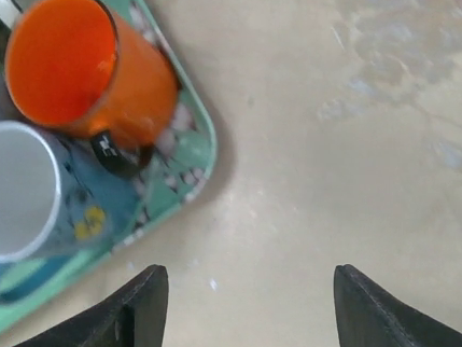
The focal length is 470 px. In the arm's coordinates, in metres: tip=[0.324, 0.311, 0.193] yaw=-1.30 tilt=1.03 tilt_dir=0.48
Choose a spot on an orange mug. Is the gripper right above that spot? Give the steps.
Orange mug: pixel (75, 63)
Going straight down, the gripper lands at: (339, 273)
Offset right in the image ≈ -0.166 m
Offset up in the image ≈ 0.145 m
Image right, in the arm's axes = (cos(yaw), sin(yaw)) = (cos(-1.30), sin(-1.30)) = (0.267, -0.964)
Image up, in the arm's axes = (-sin(yaw), cos(yaw)) = (0.964, 0.267)
Move = offset right · image right + offset up · image up = -0.166 · (0.267, -0.964) + 0.145 · (0.964, 0.267) = (0.095, 0.199) m
Target = tip + move = (0.324, 0.311) + (0.095, 0.199) = (0.419, 0.510) m
Distance to move = √(0.095² + 0.199²) = 0.221 m
Lined up (within 0.02 m)? 0.221 ≥ 0.02, so no
